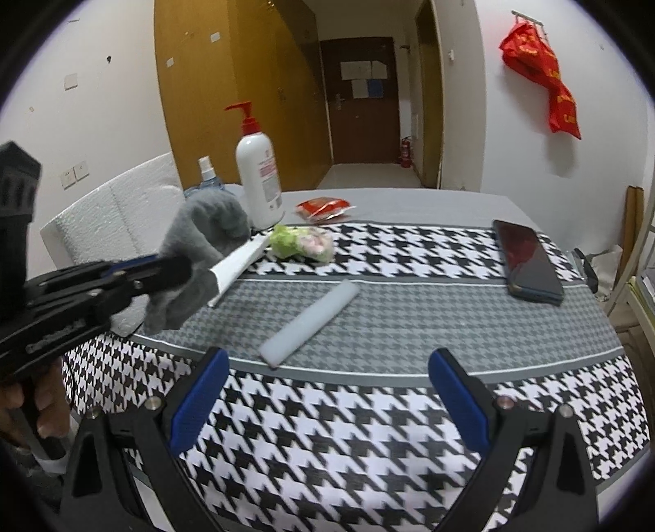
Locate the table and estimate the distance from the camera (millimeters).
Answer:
(409,327), 201 millimeters

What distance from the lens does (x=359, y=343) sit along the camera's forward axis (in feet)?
0.638

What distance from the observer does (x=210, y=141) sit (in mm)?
1235

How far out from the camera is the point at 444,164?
1.668 m

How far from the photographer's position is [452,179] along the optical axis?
1523mm

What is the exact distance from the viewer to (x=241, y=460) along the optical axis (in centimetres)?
12.5

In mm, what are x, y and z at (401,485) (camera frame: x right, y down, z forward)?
(43, 122, 105)

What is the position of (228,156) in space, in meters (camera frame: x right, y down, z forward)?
(-0.596, -0.733, 1.292)

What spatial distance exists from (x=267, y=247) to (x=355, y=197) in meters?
0.197

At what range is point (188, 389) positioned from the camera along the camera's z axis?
0.075 m

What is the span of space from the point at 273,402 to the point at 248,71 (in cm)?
168.2

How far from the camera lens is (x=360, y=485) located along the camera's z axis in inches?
4.29

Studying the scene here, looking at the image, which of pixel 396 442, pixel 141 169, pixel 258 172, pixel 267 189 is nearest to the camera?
pixel 396 442

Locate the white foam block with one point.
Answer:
[102, 221]

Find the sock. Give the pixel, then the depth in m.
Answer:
(196,249), 0.141 m

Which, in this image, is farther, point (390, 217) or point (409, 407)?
point (390, 217)

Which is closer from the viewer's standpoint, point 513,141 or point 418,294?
point 418,294

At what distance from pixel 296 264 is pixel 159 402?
235 mm

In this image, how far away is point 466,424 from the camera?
0.067 metres

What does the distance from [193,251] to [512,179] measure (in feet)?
4.634
